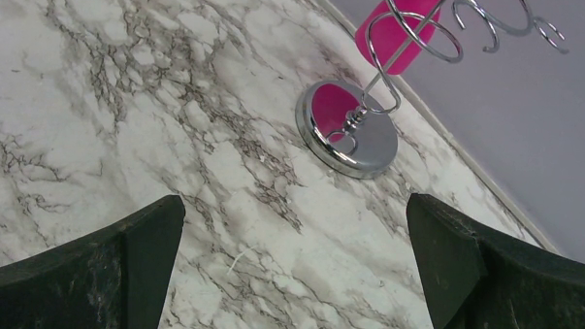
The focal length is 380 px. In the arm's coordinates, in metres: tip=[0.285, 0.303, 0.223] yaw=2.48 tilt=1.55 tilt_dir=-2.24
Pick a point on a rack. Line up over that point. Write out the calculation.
Rack: at (349, 128)
Spot straight below the gripper: (182, 328)
Error right in the picture ≈ 0.154 m
Error up in the picture ≈ 0.245 m
Picture right, in the arm's axes = (cos(yaw), sin(yaw)) = (cos(2.48), sin(2.48)) = (-0.789, 0.614)
Picture up, in the arm's axes = (-sin(yaw), cos(yaw)) = (-0.614, -0.789)
Move = error right * picture right + error up * picture up = 0.154 * (-0.789, 0.614) + 0.245 * (-0.614, -0.789) = (-0.272, -0.099) m
Target = tip + move = (0.285, 0.303) + (-0.272, -0.099) = (0.013, 0.204) m
Distance to move = sqrt((-0.272)^2 + (-0.099)^2) = 0.289 m
Lined up before the move (within 0.02 m)? 0.289 >= 0.02, so no
